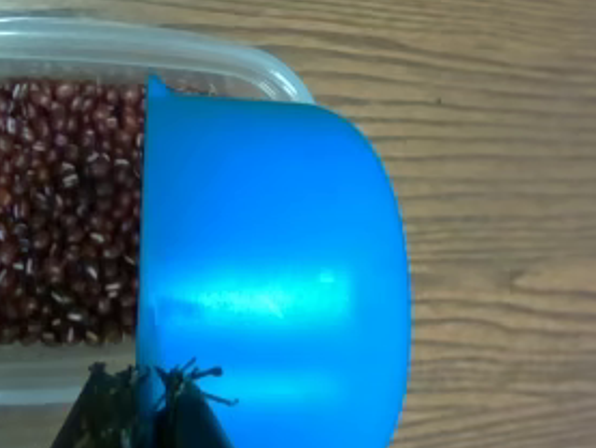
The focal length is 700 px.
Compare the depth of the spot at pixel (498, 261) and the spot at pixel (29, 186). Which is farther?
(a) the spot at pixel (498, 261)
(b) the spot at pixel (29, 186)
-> a
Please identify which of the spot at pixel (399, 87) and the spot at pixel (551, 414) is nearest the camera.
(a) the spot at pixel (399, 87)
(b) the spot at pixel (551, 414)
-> a
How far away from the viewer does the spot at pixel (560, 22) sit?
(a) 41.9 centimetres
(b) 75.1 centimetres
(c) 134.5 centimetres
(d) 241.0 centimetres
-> a
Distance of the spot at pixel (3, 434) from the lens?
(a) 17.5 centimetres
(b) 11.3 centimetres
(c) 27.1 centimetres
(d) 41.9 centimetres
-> c
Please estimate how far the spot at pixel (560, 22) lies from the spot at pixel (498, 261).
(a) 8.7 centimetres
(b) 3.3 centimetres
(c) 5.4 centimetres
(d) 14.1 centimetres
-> d
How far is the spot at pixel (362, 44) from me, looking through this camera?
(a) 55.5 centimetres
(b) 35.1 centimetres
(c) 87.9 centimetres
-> b
